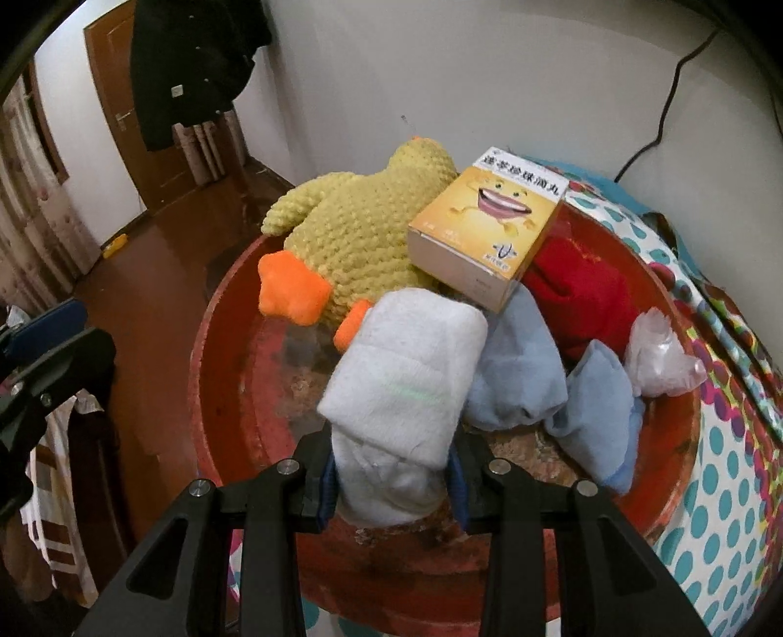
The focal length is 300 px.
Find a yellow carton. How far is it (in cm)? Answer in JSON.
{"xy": [490, 231], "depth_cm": 12.1}
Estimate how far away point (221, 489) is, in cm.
6.9
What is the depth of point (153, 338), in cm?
110.2
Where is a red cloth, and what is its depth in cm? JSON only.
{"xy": [583, 294], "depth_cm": 13.5}
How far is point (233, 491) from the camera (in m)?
0.069
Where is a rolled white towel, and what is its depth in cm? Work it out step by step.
Pixel: (406, 387)
Edge pixels: (325, 390), (457, 425)
Size in pixels = sqrt((457 - 325)^2 + (425 - 390)^2) = 137 px
True size: about 4.1 cm
Distance = focal length * true size / size in pixels = 300 * 4.1 / 137 = 9.0 cm
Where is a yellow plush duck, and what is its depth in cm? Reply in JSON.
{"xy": [362, 235], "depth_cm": 14.8}
